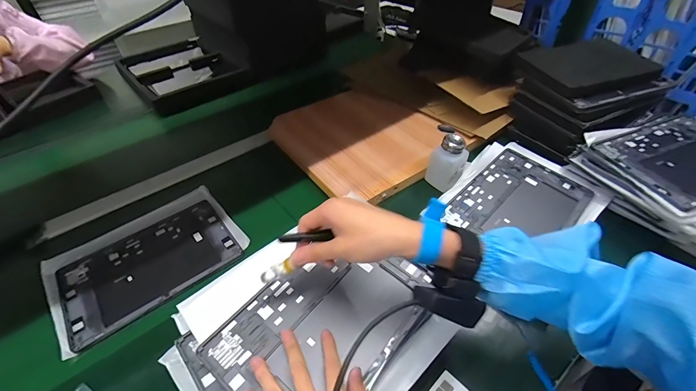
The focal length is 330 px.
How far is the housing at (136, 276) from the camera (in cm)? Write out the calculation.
Edge pixels: (63, 313), (223, 223)
Real size ≈ 30.7 cm
Size in pixels = √((223 − 63)² + (313 − 223)²) = 184 px
Depth = focal length × real size ÷ size in pixels = 330 × 30.7 ÷ 184 = 55.1 cm
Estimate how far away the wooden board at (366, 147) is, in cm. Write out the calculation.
Edge pixels: (270, 134), (443, 134)
Real size ≈ 39.8 cm
Size in pixels = 443 − 270 = 173 px
Depth = focal length × real size ÷ size in pixels = 330 × 39.8 ÷ 173 = 75.9 cm
